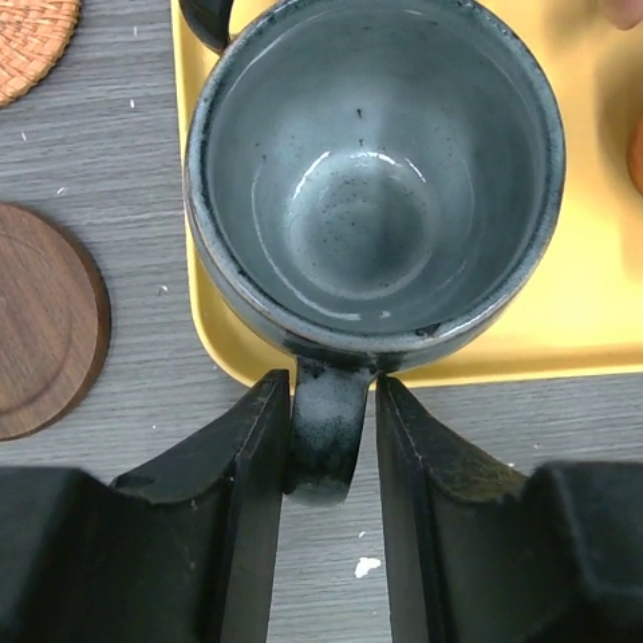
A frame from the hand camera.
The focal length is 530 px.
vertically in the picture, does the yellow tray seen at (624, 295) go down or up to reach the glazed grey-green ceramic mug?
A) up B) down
A)

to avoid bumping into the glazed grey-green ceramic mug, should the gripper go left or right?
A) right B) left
B)

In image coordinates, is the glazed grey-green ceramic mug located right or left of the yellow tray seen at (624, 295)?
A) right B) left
B)

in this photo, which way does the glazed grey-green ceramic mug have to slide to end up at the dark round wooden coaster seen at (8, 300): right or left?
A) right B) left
B)

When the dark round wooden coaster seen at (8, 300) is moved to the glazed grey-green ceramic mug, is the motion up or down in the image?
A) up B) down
A)

